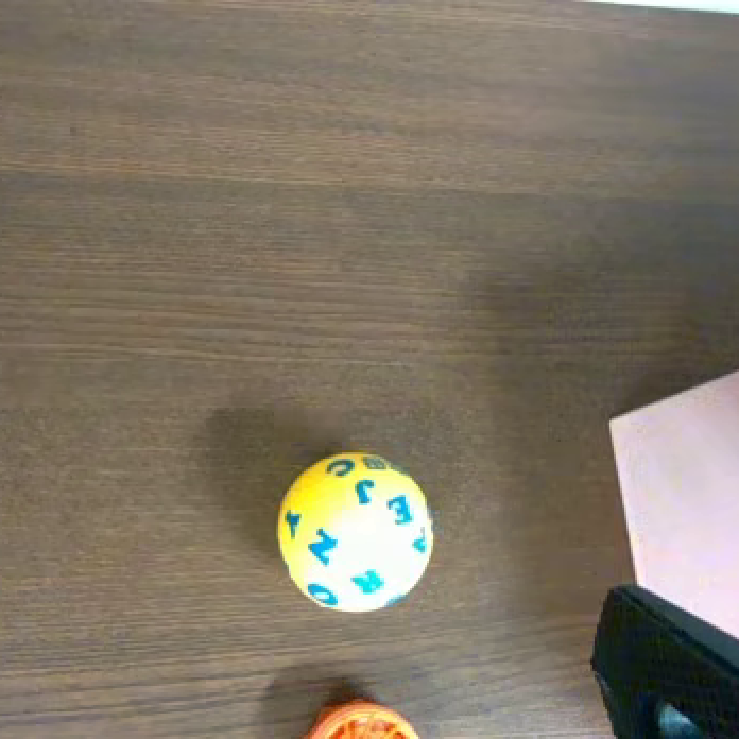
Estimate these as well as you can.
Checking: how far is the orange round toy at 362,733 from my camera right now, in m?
0.288m from the camera.
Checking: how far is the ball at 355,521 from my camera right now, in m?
0.271m from the camera.
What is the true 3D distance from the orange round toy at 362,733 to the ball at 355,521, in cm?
Roughly 9.5cm.
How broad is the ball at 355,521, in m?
My estimate is 0.062m.
